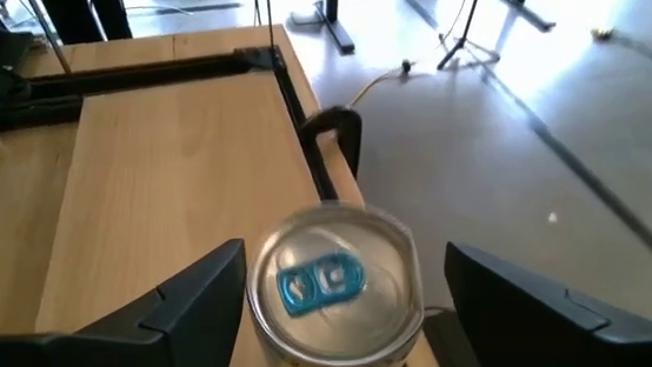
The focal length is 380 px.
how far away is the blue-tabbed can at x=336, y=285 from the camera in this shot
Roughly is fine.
About 12 centimetres

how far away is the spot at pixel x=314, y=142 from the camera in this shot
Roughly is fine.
About 38 centimetres

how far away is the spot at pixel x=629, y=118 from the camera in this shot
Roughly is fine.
About 193 centimetres

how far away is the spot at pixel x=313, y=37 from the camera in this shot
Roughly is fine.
About 237 centimetres

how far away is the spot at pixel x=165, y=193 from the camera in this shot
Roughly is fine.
About 30 centimetres

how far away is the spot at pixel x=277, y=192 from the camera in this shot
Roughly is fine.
About 31 centimetres

